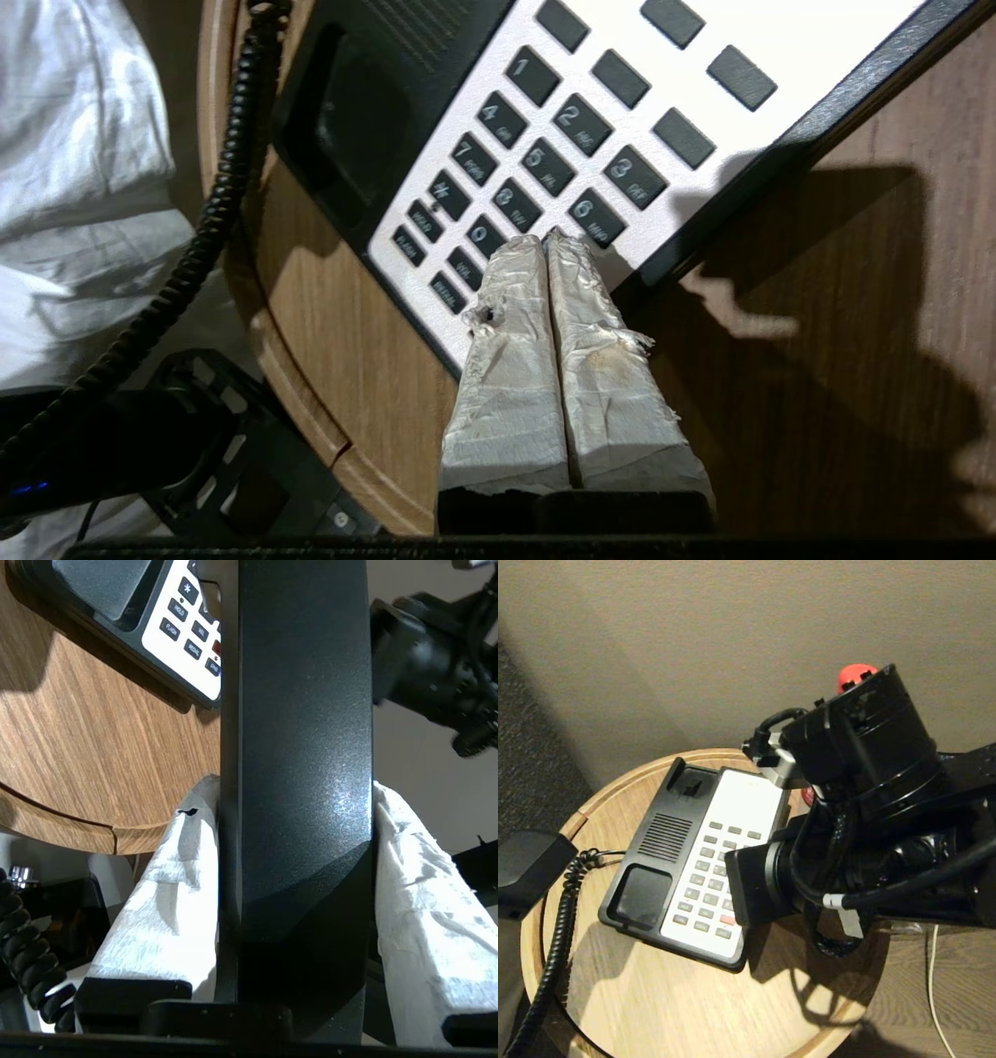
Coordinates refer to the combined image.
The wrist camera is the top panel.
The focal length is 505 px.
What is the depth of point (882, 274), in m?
0.15
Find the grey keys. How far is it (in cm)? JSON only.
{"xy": [545, 163], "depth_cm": 14.9}
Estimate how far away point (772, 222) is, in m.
0.16
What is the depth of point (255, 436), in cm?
45.0
